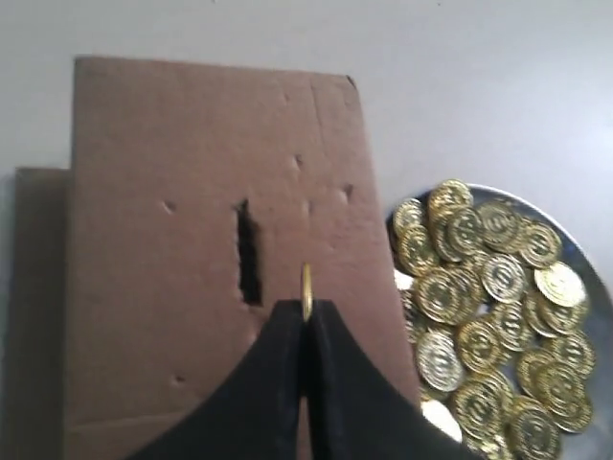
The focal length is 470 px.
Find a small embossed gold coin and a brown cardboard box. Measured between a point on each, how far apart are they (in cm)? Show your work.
Small embossed gold coin: pixel (503, 272), depth ~ 33.9 cm
Brown cardboard box: pixel (209, 168), depth ~ 20.5 cm
Offset in the image plane ~ 19.4 cm
Depth offset = 33.9 - 20.5 = 13.4 cm
Total distance = sqrt(offset in the image plane**2 + depth offset**2) = sqrt(19.4**2 + 13.4**2) = 23.6 cm
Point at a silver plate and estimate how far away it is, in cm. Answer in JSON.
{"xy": [599, 387], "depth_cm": 32.3}
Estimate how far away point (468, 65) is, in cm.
41.6
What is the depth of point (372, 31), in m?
0.403
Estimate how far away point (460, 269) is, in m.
0.333
